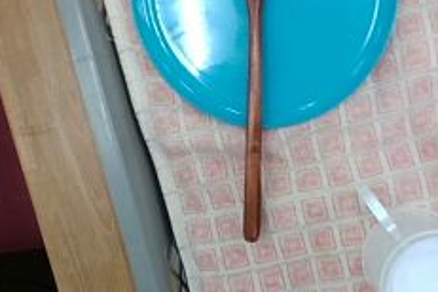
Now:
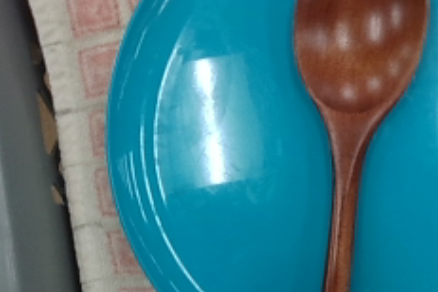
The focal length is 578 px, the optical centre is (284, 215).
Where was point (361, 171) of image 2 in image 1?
[263, 8]
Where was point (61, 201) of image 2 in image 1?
[110, 39]
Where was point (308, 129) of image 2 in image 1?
out of view
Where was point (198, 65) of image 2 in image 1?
out of view
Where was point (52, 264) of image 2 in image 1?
[111, 71]
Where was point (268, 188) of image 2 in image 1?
[217, 22]
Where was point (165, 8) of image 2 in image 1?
out of view
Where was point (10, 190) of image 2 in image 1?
[87, 31]
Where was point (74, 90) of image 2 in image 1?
out of view
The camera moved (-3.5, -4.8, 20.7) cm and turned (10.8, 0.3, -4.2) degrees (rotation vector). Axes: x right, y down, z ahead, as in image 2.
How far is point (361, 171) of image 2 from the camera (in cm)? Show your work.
Same point in image 1: (263, 8)
Lens distortion: small
With the camera's turn undone = (263, 8) rotated by (-10.8, -0.3, 4.2) degrees = (272, 123)
Parallax in x = 272 - 361 = -89 px
Pixels from centre = 272 - 284 = -12 px
Depth = (focal length × move right - pixels from centre × move ahead) / parallax = (578 × (-3.5) - (-12) × 20.7) / (-89) = (-2023 - (-248.4)) / (-89) = -1774.6 / (-89) = 19.9 cm
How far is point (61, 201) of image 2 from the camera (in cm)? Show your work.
Same point in image 1: (110, 39)
Lens distortion: small
With the camera's turn undone = (110, 39) rotated by (-10.8, -0.3, 4.2) degrees = (123, 141)
Parallax in x = 123 - 61 = 62 px
Pixels from centre = 123 - 284 = -161 px
Depth = (focal length × move right - pixels from centre × move ahead) / parallax = (578 × (-3.5) - (-161) × 20.7) / 62 = (-2023 - (-3332.7)) / 62 = 1309.7 / 62 = 21.1 cm
